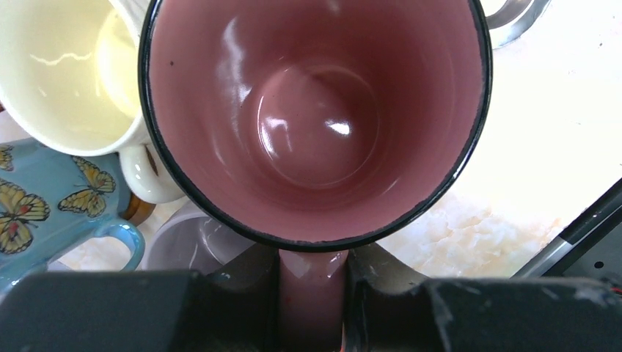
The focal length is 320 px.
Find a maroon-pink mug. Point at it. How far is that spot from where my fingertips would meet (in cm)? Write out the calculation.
Where the fingertips would meet: pixel (316, 217), depth ≈ 14.9 cm
Maroon-pink mug: pixel (316, 98), depth ≈ 13.9 cm
Forward = object depth − fingertip depth = 13.9 − 14.9 = -1.0 cm
Right of the fingertips ≈ 0.0 cm
Down from the fingertips ≈ -5.3 cm
Total distance = √(forward² + right² + down²) = √((-1.0)² + 0.0² + (-5.3)²) = 5.4 cm
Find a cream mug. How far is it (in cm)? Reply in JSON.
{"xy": [70, 99], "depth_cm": 19.7}
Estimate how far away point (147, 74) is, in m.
0.08
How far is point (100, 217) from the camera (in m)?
0.23
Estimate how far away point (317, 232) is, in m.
0.09
